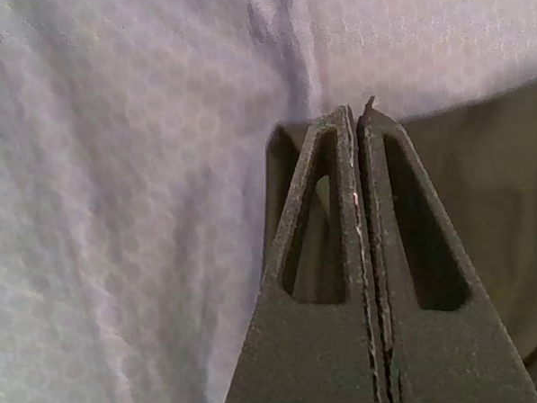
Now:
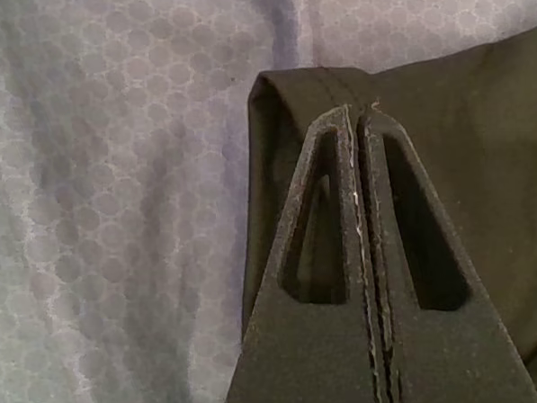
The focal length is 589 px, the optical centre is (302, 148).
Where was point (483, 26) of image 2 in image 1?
[470, 86]
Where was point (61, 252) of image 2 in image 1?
[109, 269]
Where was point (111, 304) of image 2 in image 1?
[147, 316]
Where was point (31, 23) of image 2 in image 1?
[87, 79]
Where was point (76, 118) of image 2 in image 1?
[121, 158]
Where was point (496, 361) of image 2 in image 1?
on the gripper
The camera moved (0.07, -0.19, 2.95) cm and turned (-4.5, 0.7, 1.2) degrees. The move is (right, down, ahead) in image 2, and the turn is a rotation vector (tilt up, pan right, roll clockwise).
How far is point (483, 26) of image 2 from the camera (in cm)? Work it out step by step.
Match in image 1: (470, 86)
Lens distortion: small
With the camera's turn undone = (470, 86) rotated by (4.5, -0.7, -1.2) degrees = (462, 36)
Disparity in x = 462 − 483 = -21 px
Pixels from centre = 462 − 302 = 160 px
Depth = (focal length × move right − pixels from centre × move ahead) / disparity = (589 × 0.07 − 160 × 2.95) / (-21) = (41.23 − 472) / (-21) = -430.77 / (-21) = 20.5 cm
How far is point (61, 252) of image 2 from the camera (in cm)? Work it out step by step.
Match in image 1: (109, 269)
Lens distortion: small
With the camera's turn undone = (109, 269) rotated by (4.5, -0.7, -1.2) degrees = (106, 226)
Disparity in x = 106 − 61 = 45 px
Pixels from centre = 106 − 302 = -196 px
Depth = (focal length × move right − pixels from centre × move ahead) / disparity = (589 × 0.07 − (-196) × 2.95) / 45 = (41.23 − (-578.2)) / 45 = 619.43 / 45 = 13.8 cm
